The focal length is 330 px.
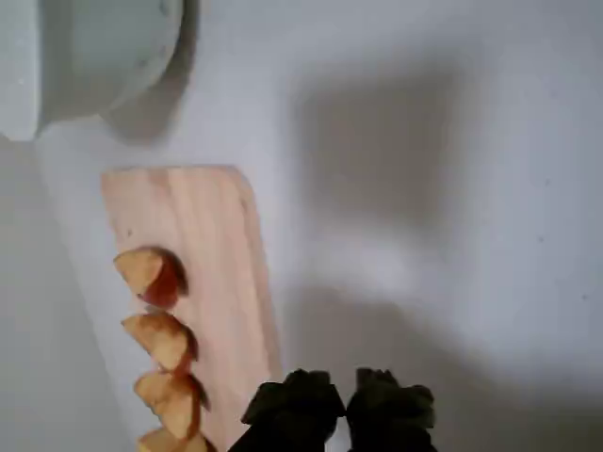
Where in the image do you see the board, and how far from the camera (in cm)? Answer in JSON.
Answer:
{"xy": [221, 255], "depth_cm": 12.1}

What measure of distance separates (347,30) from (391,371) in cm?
8.9

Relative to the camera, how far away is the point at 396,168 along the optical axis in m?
0.076

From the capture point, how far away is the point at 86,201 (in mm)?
212

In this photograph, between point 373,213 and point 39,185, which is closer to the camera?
point 373,213

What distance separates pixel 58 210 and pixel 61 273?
2.17 inches

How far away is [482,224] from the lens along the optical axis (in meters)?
0.068

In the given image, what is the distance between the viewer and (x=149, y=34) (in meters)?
0.093

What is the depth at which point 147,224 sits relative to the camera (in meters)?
0.154

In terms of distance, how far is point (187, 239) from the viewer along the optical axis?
134 mm

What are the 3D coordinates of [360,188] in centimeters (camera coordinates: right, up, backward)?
(2.2, 1.5, -8.3)

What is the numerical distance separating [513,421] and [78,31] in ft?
0.455

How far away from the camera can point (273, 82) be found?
0.295 feet

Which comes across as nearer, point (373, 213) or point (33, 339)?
point (373, 213)

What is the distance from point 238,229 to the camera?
0.363 ft

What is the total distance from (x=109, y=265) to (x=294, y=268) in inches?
6.45

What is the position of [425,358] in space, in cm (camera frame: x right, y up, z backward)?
(4.0, -2.9, -8.6)

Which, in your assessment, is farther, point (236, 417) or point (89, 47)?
point (236, 417)
